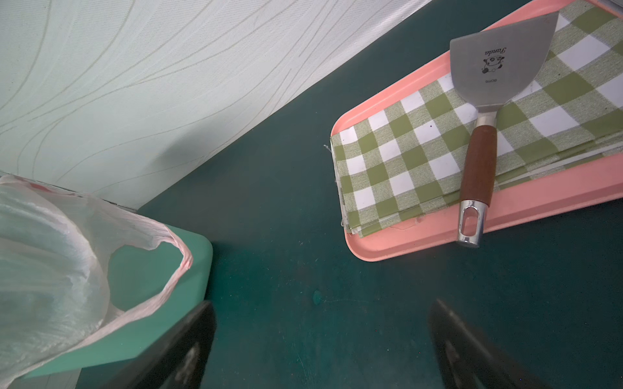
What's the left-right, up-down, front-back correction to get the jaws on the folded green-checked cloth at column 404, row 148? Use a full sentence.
The TCP reaches the folded green-checked cloth at column 404, row 148 after a tool-frame translation of 10.6cm to the right, 0.8cm up and 20.8cm forward.
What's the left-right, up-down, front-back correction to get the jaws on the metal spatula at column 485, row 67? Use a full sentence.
The TCP reaches the metal spatula at column 485, row 67 after a tool-frame translation of 18.2cm to the right, 9.3cm up and 21.2cm forward.
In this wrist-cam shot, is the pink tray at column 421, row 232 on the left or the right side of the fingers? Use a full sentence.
From the hand's current position, the pink tray at column 421, row 232 is to the right.
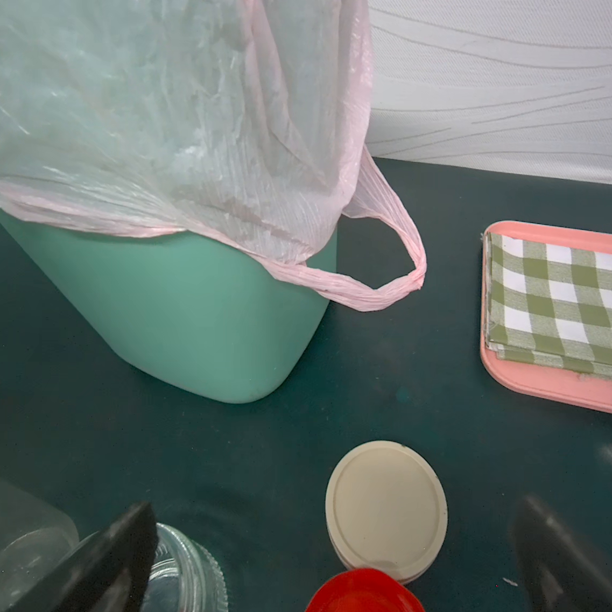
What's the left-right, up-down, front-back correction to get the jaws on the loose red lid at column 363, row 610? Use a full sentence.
The TCP reaches the loose red lid at column 363, row 610 after a tool-frame translation of 1.7cm to the right, 14.2cm down and 5.1cm forward.
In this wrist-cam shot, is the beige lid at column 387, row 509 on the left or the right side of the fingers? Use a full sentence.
From the hand's current position, the beige lid at column 387, row 509 is to the right.
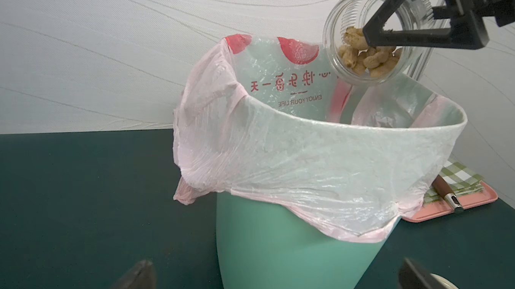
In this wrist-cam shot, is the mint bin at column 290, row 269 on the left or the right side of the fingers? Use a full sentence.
From the hand's current position, the mint bin at column 290, row 269 is to the right.
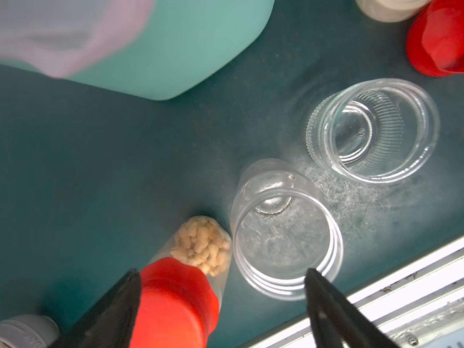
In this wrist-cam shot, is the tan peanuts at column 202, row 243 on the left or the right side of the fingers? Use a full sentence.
From the hand's current position, the tan peanuts at column 202, row 243 is to the left.
